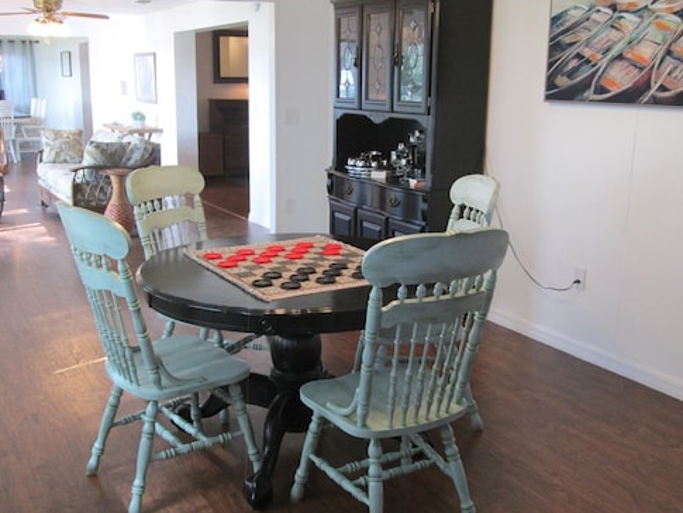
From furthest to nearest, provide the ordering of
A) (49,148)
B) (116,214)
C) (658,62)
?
(49,148) > (116,214) > (658,62)

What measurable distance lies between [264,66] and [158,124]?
11.2 ft

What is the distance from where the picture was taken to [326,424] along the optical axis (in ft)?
7.94

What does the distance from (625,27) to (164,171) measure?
2.20m

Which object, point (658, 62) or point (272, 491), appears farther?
point (658, 62)

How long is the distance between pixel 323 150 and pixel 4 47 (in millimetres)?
10357

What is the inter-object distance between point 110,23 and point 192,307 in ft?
31.3

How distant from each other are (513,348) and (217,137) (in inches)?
260

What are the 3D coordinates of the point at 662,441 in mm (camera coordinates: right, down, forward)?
(1285, 741, 2886)

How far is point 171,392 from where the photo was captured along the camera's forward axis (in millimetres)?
2305

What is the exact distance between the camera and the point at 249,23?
673 centimetres

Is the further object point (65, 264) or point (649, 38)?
point (65, 264)

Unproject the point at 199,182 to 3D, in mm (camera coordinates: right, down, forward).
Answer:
(-652, -339, 3309)

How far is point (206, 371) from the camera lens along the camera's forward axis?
2455 millimetres

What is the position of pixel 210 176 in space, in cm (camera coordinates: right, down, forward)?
(-177, -108, 975)

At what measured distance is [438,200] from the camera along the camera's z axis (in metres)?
4.10

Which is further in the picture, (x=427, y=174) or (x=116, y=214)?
(x=116, y=214)

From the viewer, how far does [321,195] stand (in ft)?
19.4

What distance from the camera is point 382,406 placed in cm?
218

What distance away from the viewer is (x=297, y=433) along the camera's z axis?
284cm

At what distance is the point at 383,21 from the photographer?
424cm

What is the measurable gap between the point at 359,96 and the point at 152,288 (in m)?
2.47

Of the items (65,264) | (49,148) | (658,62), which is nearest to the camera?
(658,62)
